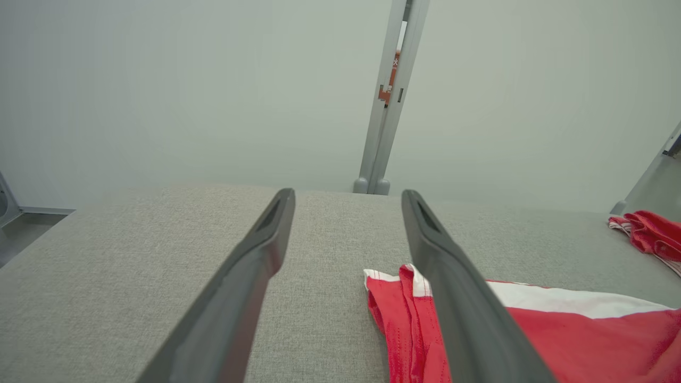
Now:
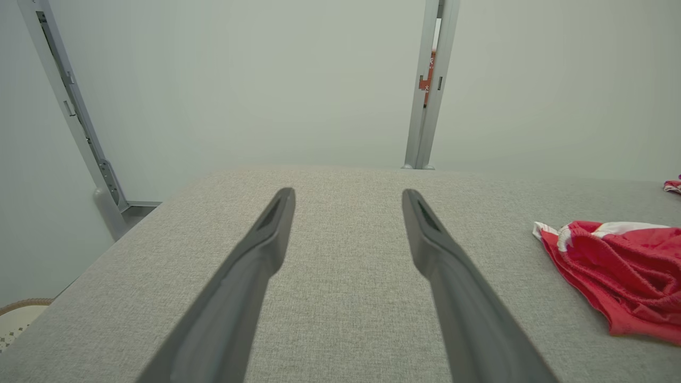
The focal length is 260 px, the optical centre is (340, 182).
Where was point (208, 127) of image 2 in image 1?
[125, 123]
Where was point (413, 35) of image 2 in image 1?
[376, 38]
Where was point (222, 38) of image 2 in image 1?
[142, 14]
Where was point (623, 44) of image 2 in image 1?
[579, 70]
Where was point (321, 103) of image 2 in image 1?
[267, 105]
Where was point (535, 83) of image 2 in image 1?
[494, 102]
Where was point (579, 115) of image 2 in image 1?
[531, 137]
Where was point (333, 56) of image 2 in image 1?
[283, 51]
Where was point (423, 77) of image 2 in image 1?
[384, 87]
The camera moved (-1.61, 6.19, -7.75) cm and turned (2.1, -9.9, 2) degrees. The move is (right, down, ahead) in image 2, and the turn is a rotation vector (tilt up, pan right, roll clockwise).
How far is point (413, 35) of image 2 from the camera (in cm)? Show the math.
Same point in image 1: (376, 38)
Lens distortion: small
Corrected for the turn = (376, 38) rotated by (-2.1, 9.9, -2) degrees = (417, 43)
Shift in y = 43 - 35 = 8 px, too small to triangulate
Estimated depth ~ 63.7 cm
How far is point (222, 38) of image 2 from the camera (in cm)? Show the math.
Same point in image 1: (142, 14)
Lens distortion: too large to triangulate
Estimated depth ~ 65.1 cm
